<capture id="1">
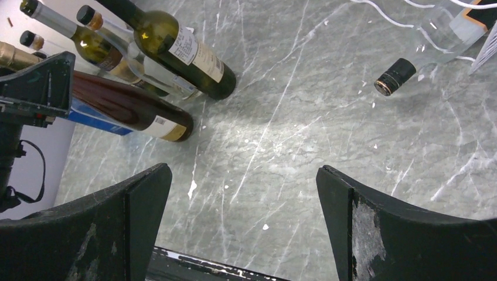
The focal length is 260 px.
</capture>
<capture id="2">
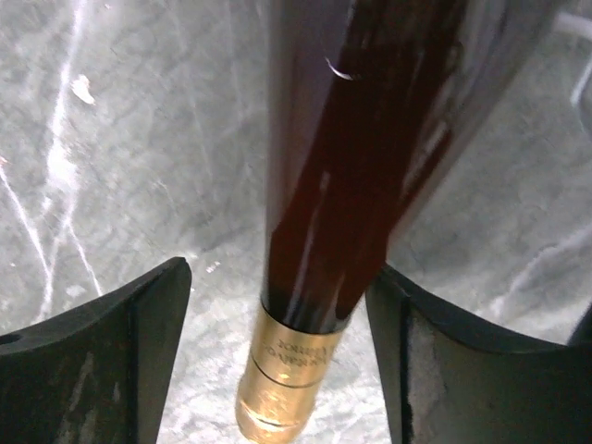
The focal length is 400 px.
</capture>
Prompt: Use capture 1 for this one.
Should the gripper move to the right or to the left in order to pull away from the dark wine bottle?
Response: Right.

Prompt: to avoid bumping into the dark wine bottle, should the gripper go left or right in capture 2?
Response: Left.

